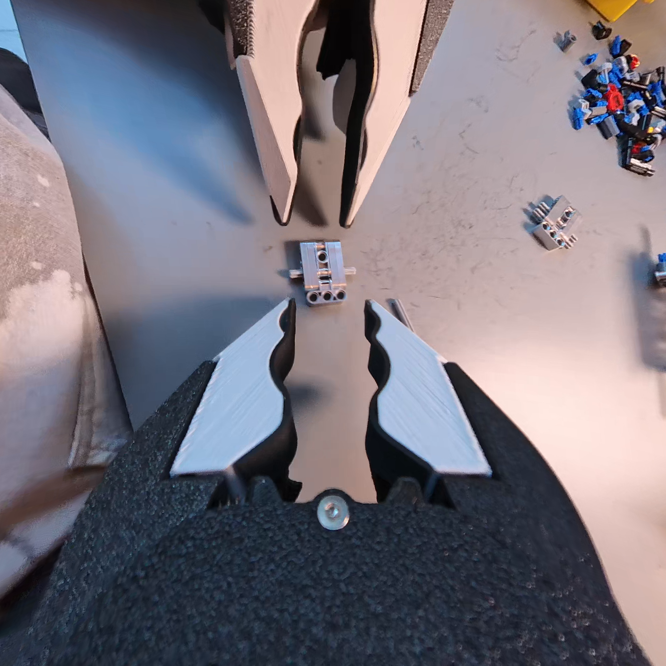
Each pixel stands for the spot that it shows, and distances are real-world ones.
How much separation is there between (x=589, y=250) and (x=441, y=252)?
0.13 m

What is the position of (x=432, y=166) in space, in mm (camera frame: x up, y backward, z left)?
(117, -197, -70)

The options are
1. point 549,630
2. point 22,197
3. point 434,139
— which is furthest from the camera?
point 434,139

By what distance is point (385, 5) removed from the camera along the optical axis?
10.9 cm

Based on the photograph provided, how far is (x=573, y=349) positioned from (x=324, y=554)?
23.6 cm

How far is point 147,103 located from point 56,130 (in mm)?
48

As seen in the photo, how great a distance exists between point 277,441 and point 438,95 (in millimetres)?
261

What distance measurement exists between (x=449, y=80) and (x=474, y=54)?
0.04 metres

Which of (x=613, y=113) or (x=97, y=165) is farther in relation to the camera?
(x=613, y=113)

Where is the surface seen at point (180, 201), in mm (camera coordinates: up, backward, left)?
(73, -156, 85)

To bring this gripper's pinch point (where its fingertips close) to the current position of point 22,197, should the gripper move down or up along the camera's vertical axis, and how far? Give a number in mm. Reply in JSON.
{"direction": "up", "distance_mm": 35}

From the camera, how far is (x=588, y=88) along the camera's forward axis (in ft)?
0.79

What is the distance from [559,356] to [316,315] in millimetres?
177

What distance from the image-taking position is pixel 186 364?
0.480 feet

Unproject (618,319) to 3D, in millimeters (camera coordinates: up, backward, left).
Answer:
(10, -216, -221)

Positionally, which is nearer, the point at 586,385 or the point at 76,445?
the point at 76,445

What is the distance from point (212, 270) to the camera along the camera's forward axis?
155 millimetres

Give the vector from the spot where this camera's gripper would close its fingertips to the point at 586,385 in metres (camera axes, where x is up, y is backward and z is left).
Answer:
(-0.052, -0.048, -0.183)

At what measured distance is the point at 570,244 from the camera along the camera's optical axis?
20.7 cm

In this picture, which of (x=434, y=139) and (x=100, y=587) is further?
(x=434, y=139)

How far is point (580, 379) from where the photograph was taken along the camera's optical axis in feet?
0.66

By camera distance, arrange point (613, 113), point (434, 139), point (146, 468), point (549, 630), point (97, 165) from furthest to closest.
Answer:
point (613, 113)
point (434, 139)
point (97, 165)
point (146, 468)
point (549, 630)

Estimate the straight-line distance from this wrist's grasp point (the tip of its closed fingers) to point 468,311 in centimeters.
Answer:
9.7

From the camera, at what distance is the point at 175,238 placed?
153mm

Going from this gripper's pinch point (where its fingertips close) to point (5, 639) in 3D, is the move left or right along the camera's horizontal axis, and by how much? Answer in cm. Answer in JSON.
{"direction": "left", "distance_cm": 13.8}

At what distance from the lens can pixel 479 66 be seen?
21.8 cm

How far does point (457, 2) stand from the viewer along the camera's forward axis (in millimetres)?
221
